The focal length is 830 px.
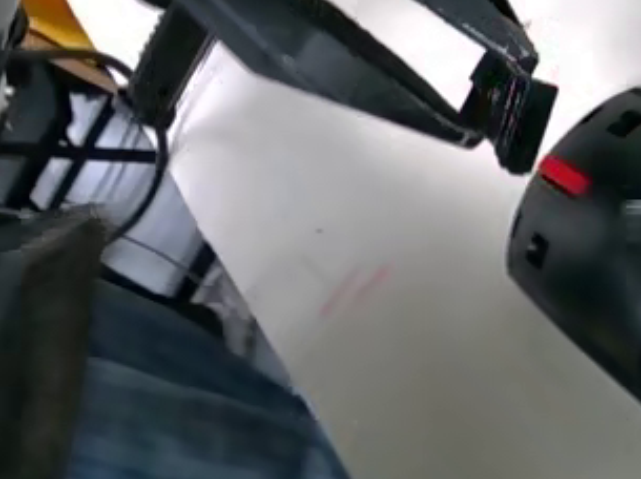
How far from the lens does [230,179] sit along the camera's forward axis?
360mm

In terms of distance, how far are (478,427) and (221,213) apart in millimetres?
168

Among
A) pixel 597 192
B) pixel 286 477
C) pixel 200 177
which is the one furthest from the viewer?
pixel 286 477

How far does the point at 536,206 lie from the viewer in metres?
0.205

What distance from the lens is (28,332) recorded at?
74 mm

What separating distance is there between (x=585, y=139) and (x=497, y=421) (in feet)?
0.252

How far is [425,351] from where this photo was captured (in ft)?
0.808

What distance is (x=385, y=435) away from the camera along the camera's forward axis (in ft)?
0.813

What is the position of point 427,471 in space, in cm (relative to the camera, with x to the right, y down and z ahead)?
(2.9, 6.4, 23.3)

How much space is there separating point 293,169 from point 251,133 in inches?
1.68

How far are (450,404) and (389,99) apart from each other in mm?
126

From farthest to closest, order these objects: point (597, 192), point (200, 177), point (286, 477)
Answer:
1. point (286, 477)
2. point (200, 177)
3. point (597, 192)

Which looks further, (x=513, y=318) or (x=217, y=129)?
(x=217, y=129)

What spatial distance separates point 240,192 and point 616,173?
19.1cm

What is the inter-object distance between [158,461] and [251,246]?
1.661ft

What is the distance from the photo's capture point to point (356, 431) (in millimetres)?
257

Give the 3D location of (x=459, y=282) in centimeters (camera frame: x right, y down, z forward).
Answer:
(4.0, 1.2, 24.4)

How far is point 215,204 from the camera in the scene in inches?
14.29

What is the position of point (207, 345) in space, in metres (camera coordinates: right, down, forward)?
(-0.120, 0.110, 0.874)

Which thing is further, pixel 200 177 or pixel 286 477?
pixel 286 477

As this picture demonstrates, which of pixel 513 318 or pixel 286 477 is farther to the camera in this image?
pixel 286 477

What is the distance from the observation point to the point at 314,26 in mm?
136

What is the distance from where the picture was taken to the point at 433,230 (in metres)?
0.258
